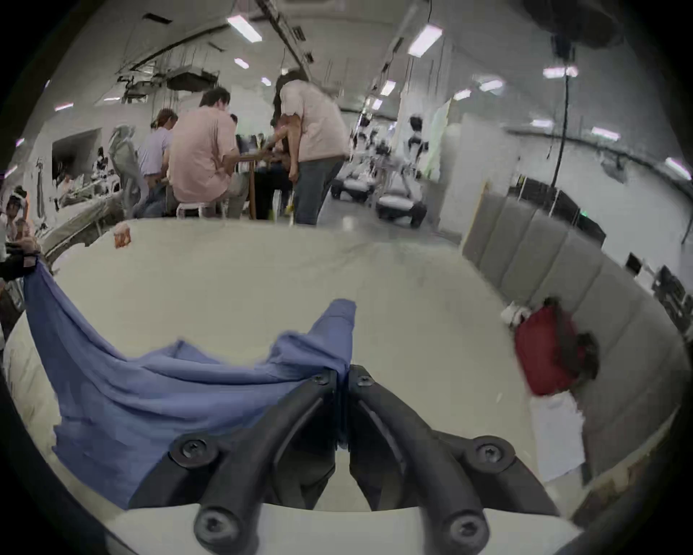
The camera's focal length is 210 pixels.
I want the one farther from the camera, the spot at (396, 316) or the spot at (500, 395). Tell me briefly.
The spot at (396, 316) is the more distant one.
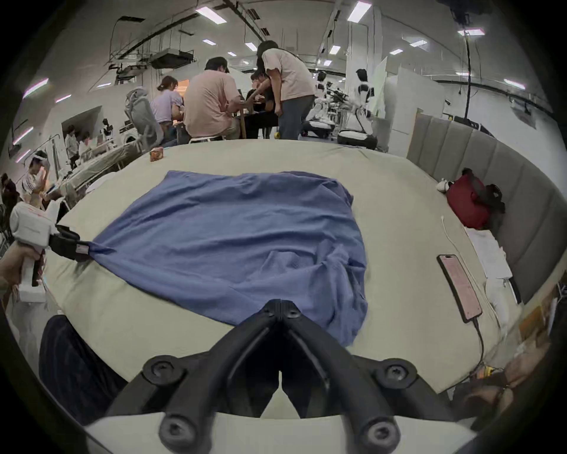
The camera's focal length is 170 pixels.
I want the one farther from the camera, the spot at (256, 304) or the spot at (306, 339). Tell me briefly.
The spot at (256, 304) is the more distant one.
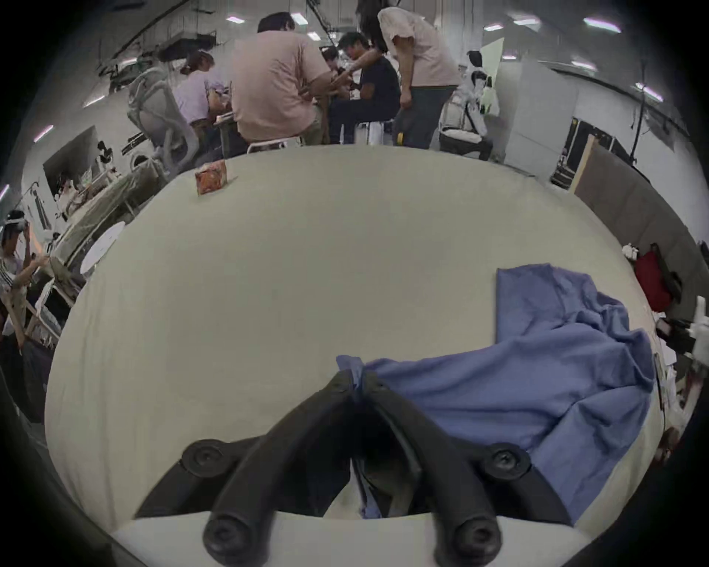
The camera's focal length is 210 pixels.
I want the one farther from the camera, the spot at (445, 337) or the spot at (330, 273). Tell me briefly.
The spot at (330, 273) is the more distant one.
